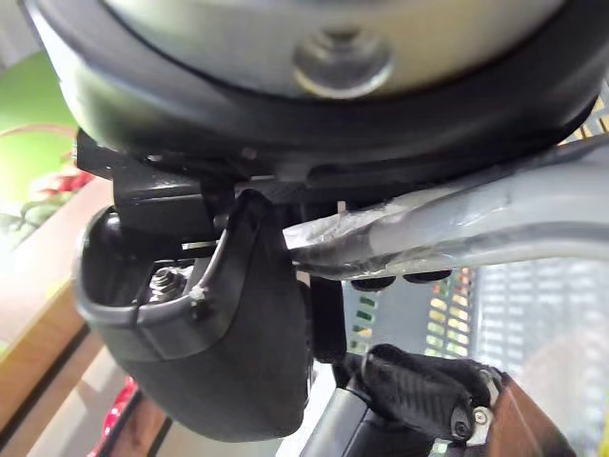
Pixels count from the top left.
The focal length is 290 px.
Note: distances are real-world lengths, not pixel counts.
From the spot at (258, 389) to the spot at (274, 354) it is 0.008 m.
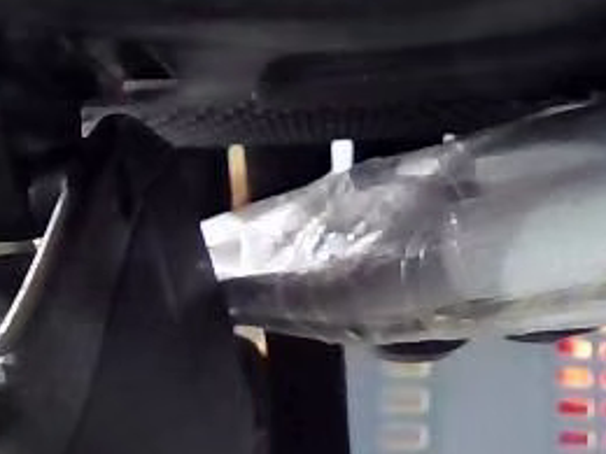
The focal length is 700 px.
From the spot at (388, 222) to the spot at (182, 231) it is 0.024 m.
